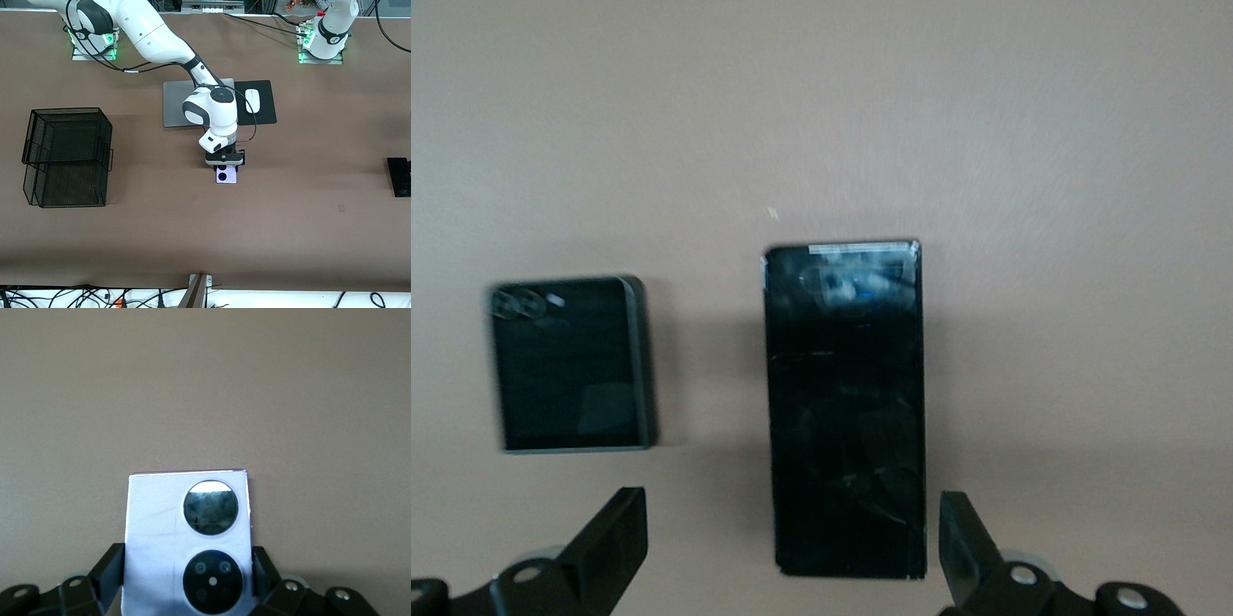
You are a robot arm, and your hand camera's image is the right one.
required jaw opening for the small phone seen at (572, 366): 0.075 m.
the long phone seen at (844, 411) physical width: 0.069 m.
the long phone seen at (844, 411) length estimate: 0.155 m.
